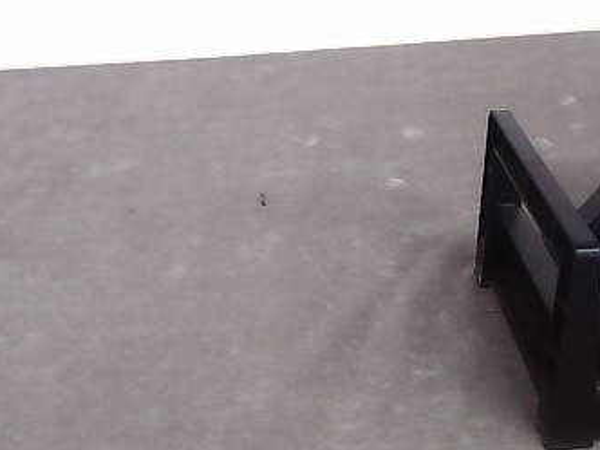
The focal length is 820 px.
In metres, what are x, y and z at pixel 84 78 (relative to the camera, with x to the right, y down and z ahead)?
(-0.180, -0.121, 0.696)

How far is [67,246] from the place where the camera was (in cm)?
43.5

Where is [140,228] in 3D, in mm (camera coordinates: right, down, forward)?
(-88, 2, 449)

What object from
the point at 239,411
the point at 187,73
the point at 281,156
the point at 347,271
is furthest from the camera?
the point at 187,73

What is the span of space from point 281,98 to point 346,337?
0.304 meters

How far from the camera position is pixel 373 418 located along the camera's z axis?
30.2cm

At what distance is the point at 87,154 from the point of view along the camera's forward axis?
0.547 m

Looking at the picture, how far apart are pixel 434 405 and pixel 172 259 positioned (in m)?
0.167

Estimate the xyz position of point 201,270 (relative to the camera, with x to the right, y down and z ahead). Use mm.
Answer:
(-49, 22, 405)

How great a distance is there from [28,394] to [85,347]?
0.035 metres

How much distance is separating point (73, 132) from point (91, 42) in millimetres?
157

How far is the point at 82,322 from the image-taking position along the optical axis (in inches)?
14.59

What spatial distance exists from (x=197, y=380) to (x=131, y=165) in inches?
9.15

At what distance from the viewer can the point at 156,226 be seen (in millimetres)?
448

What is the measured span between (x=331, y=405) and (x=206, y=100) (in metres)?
0.366

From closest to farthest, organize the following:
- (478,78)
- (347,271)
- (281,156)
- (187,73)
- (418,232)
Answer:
(347,271), (418,232), (281,156), (478,78), (187,73)

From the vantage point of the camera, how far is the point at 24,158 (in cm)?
54.8

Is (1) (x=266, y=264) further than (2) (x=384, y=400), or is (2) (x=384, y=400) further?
(1) (x=266, y=264)

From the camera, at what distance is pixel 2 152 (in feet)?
1.838

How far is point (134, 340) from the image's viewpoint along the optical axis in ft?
1.164

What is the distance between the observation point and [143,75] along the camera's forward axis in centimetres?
68.9

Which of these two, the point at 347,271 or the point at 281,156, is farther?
the point at 281,156

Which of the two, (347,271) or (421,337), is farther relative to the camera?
(347,271)
